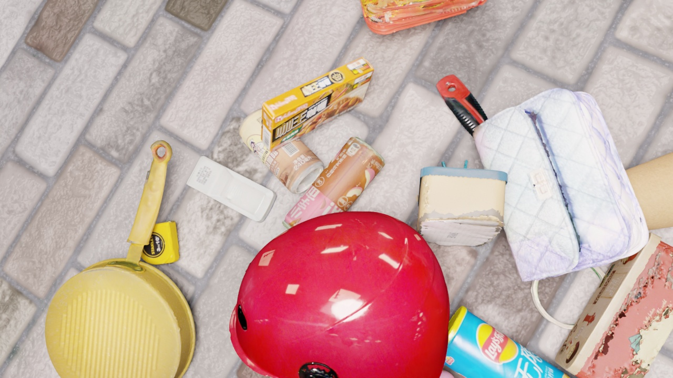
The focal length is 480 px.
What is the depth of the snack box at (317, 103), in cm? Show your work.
Edge pixels: (261, 129), (372, 75)
Actual size ≈ 15.6 cm
Size in the image = √((372 − 261)² + (129 − 75)²) = 123 px
Depth = focal length × actual size / size in the image = 480 × 15.6 / 123 = 60.9 cm
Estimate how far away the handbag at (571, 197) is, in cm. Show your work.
Edge pixels: (531, 97), (589, 267)
Actual size ≈ 19.7 cm
Size in the image = √((589 − 531)² + (267 − 97)²) = 180 px
Depth = focal length × actual size / size in the image = 480 × 19.7 / 180 = 52.5 cm
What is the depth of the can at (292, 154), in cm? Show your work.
Edge pixels: (246, 116), (313, 182)
Actual size ≈ 12.6 cm
Size in the image = √((313 − 246)² + (182 − 116)²) = 94 px
Depth = focal length × actual size / size in the image = 480 × 12.6 / 94 = 64.3 cm
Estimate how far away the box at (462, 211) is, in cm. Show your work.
Edge pixels: (418, 206), (504, 206)
Actual size ≈ 9.5 cm
Size in the image = 504 − 418 = 86 px
Depth = focal length × actual size / size in the image = 480 × 9.5 / 86 = 53.0 cm
